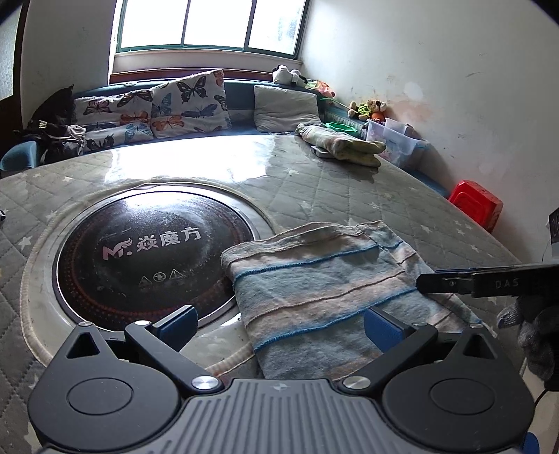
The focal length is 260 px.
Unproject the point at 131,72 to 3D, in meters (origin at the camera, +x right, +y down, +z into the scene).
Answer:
(-1.265, -1.447, 1.535)

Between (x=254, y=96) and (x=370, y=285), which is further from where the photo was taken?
(x=254, y=96)

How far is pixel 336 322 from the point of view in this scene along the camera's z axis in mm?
187

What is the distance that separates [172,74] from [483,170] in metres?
2.562

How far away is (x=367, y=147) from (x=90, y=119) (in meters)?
1.746

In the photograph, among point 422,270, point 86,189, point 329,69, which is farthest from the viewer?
point 329,69

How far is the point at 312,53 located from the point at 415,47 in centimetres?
138.9

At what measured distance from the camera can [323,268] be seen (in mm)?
232

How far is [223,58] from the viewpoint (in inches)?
85.18

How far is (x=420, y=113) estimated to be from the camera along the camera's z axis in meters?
1.641

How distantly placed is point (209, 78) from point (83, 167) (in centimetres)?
165.7

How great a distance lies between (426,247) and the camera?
1.118 ft

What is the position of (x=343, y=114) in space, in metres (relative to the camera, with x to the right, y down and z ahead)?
(0.563, -1.195, 2.106)

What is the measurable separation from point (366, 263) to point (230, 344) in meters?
0.147

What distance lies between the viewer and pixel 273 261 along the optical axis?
0.229 metres

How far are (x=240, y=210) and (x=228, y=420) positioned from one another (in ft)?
1.003

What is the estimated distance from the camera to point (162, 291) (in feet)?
0.697

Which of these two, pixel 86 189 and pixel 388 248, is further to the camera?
pixel 86 189

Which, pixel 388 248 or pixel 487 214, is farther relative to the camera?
pixel 487 214

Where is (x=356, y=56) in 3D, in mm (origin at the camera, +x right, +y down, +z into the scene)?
(723, -1842, 1952)

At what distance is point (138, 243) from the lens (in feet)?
0.826

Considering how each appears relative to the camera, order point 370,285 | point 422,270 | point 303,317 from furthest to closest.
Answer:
point 422,270
point 370,285
point 303,317

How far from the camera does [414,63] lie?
150.5 cm
